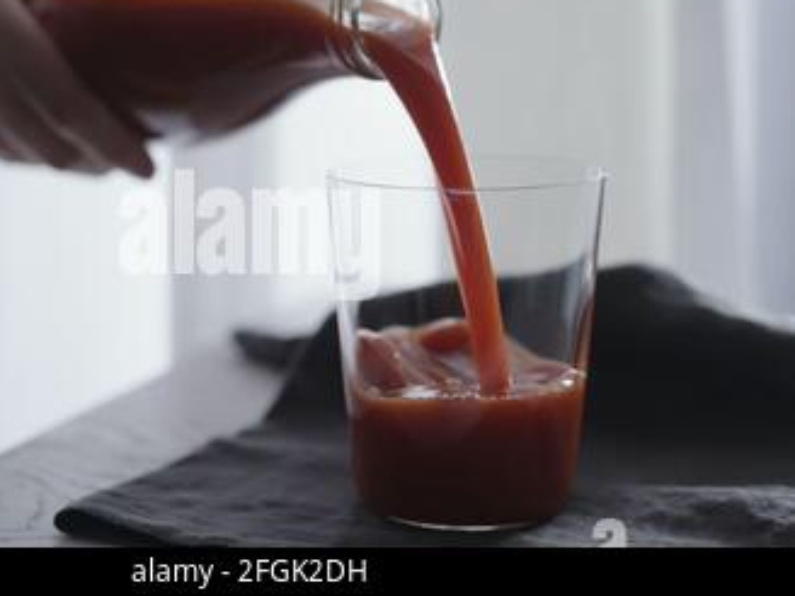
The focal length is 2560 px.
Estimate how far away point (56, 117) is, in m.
0.84
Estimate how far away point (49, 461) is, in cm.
84.8
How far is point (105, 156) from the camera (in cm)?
85.1
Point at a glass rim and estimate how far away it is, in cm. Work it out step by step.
Location: (539, 185)
Endpoints: (330, 182), (607, 175)
Apparent size = √((607 − 330)² + (182 − 175)²) = 277 px
Physical size ≈ 8.4 cm
Depth = focal length × physical size / apparent size = 2560 × 8.4 / 277 = 77.6 cm
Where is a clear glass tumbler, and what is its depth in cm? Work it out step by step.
Location: (427, 342)
Endpoints: (456, 526), (476, 163)
Apparent size = √((476 − 456)² + (526 − 163)²) = 364 px
Physical size ≈ 10.9 cm
Depth = focal length × physical size / apparent size = 2560 × 10.9 / 364 = 76.7 cm
